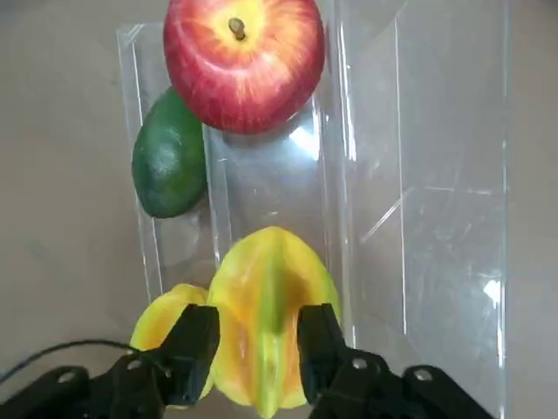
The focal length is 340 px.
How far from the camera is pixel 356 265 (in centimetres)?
31.6

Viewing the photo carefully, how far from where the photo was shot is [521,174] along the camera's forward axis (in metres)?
0.296

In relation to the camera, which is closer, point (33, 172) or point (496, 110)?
point (496, 110)

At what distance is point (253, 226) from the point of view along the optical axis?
316 millimetres

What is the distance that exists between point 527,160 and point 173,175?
0.297m

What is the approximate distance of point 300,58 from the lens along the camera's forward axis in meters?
0.146

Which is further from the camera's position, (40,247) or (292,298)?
(40,247)

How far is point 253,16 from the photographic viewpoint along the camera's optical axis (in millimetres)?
142

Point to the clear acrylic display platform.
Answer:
(418, 175)

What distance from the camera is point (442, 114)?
0.964ft

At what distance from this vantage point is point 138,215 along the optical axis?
0.322 meters

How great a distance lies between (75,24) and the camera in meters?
0.303

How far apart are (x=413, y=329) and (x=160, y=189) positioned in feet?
0.854

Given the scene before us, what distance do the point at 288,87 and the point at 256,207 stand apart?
173 millimetres

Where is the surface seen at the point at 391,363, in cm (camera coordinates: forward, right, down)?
(32.6, 10.7, 14.6)

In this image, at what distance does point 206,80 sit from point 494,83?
26.5cm

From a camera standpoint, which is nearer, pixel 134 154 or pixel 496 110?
pixel 134 154

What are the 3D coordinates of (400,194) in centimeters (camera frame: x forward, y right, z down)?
(30.5, 10.8, -1.7)
